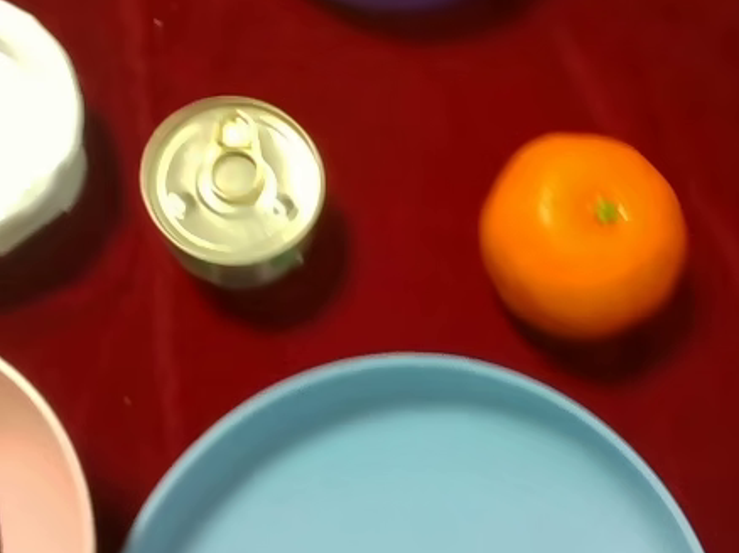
Q: How far would I have to move to get from the surface at column 73, row 14 to the surface at column 73, row 326 in a straight line in centimetres? Leave out the unit.
A: 13.6
Q: The surface at column 73, row 326 vs the surface at column 717, row 31: is the first one farther from the camera?
A: no
Q: How much distance lies between the surface at column 43, row 418 and the surface at column 414, row 306, point to point in centimetres? Leave out the unit.
A: 15.5
Q: What distance is the surface at column 336, row 46 from the camera at in centimetres? Leave out the unit.
A: 44.1
Q: What is the distance between the camera and the surface at column 86, row 290 in centimetres? Leave out the unit.
A: 39.6
